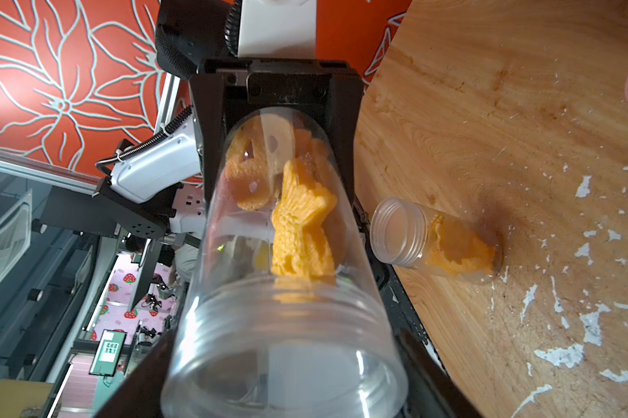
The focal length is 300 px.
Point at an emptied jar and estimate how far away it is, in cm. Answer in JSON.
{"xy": [420, 238], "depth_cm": 28.8}
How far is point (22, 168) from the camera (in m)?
0.726
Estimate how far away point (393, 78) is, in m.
0.622
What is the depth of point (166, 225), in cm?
48.5
